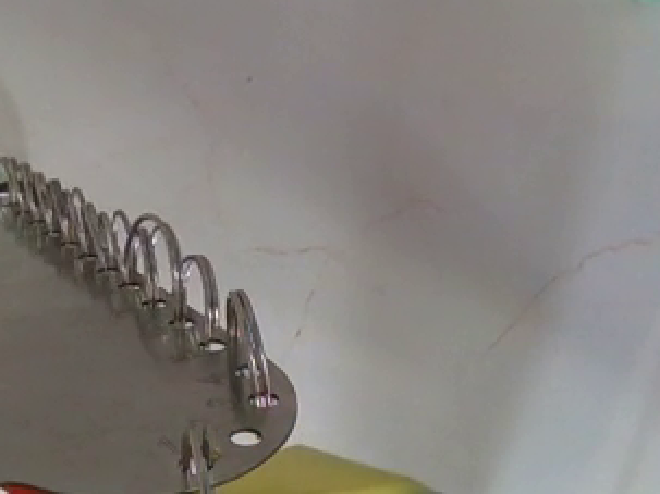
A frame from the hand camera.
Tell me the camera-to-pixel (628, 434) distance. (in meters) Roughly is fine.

about 0.55 m

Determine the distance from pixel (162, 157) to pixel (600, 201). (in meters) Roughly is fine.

about 0.27 m

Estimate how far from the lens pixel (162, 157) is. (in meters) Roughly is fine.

about 0.28 m

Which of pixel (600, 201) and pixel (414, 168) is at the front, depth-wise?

pixel (414, 168)

